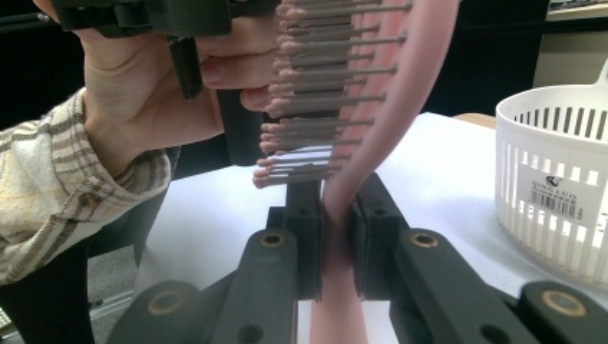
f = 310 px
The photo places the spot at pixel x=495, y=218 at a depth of 28.5 cm.
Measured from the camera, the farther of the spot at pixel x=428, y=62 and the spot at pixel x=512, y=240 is the spot at pixel x=512, y=240.
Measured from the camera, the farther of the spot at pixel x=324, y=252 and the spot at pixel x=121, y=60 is the spot at pixel x=121, y=60.
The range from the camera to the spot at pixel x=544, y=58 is 125.1 cm.
